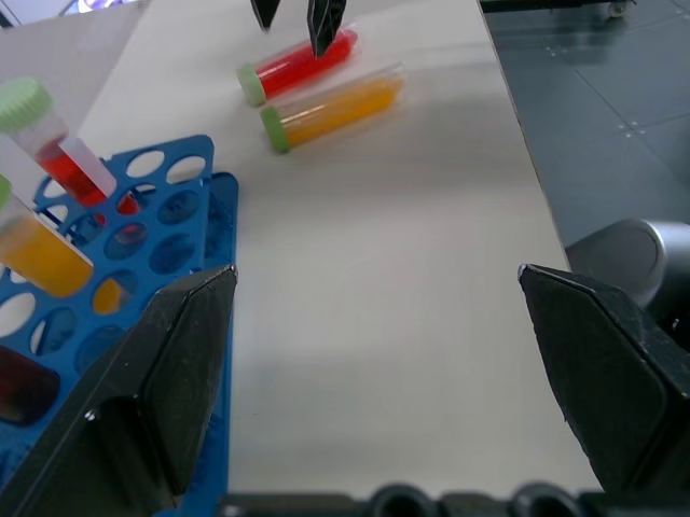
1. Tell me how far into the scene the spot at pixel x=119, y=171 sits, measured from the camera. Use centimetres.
From the viewpoint of this photo, the spot at pixel x=119, y=171 is 27.9 centimeters away.
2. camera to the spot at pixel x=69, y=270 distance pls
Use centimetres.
The spot at pixel x=69, y=270 lies at roughly 22.1 centimeters from the camera.
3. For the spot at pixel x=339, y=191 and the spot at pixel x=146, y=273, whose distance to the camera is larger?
Between the spot at pixel x=339, y=191 and the spot at pixel x=146, y=273, the object deeper in the scene is the spot at pixel x=339, y=191.
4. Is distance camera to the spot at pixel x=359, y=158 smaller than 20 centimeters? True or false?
false
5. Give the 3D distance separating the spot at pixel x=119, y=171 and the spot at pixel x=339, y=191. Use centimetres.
A straight line from the spot at pixel x=119, y=171 to the spot at pixel x=339, y=191 would be 14.6 centimeters long.
